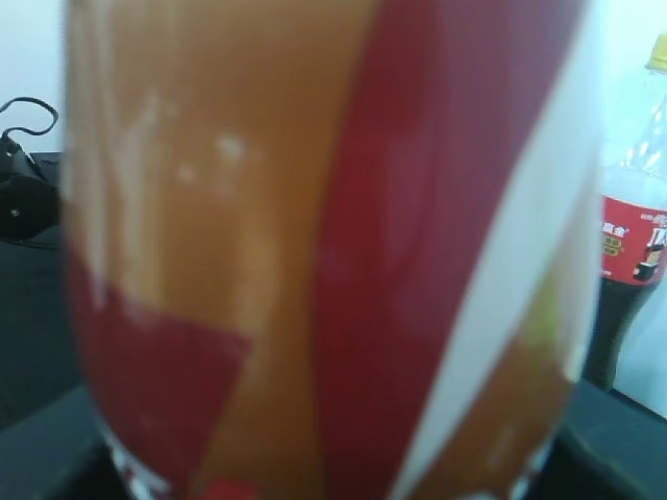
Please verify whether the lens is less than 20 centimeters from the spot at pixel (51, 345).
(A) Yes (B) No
(B)
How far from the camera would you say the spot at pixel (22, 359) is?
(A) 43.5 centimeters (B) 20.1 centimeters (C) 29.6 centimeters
(C)
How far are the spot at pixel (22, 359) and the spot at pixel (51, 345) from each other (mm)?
16 millimeters
